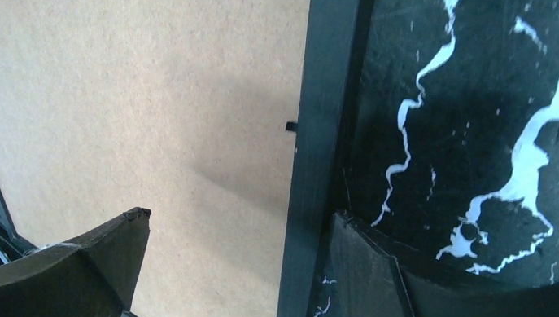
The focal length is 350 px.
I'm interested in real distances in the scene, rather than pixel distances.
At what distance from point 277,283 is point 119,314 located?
90 mm

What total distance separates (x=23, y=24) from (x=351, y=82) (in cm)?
21.2

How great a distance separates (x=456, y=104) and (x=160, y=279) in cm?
22.2

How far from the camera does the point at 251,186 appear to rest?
0.551 ft

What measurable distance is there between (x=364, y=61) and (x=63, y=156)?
23.1 centimetres

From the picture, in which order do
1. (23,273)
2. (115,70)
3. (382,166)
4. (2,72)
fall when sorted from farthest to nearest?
(2,72) > (115,70) > (382,166) > (23,273)

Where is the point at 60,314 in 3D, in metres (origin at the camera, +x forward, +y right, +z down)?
(0.076, -0.051, 0.036)

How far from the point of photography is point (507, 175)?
0.116 m

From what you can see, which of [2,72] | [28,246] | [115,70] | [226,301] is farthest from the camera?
[28,246]

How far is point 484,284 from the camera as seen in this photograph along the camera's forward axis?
69 millimetres

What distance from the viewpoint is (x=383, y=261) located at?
0.089 meters

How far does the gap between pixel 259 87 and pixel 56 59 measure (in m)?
0.146

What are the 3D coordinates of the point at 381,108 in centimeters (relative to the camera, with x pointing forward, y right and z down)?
(12.7, 3.5, -1.7)

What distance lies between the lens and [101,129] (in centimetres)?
21.2

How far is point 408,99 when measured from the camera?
12.2cm

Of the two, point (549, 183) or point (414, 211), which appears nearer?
point (549, 183)

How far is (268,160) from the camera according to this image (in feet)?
0.515

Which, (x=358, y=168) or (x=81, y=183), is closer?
(x=358, y=168)

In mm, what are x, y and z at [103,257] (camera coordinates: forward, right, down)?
(99, -52, 29)

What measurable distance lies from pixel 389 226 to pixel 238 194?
0.237ft

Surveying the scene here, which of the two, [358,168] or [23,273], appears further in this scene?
[358,168]

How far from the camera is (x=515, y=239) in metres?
0.122

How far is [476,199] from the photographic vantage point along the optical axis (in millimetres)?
123
